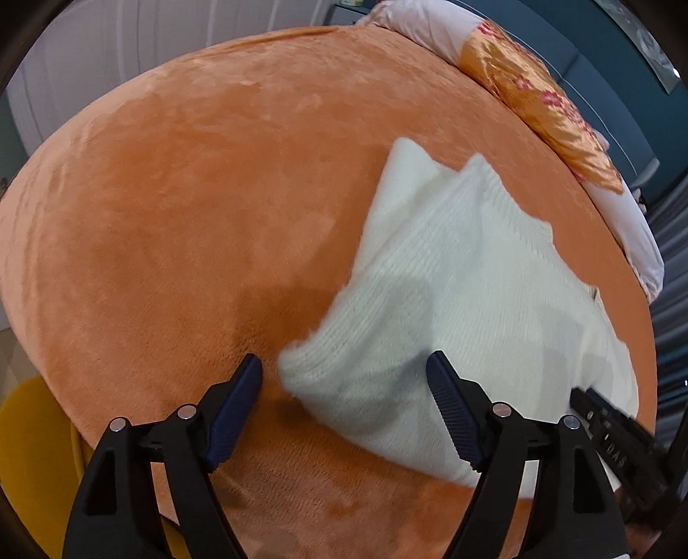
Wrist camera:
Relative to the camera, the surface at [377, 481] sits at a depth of 0.106 m.
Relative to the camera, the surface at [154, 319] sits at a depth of 0.101 m.
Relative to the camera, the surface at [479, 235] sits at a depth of 0.164 m.
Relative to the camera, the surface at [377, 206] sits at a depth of 0.156 m.
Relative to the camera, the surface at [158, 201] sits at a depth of 0.123 m.
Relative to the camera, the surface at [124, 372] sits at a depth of 0.087 m.
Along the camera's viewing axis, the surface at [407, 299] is 0.113 m out.
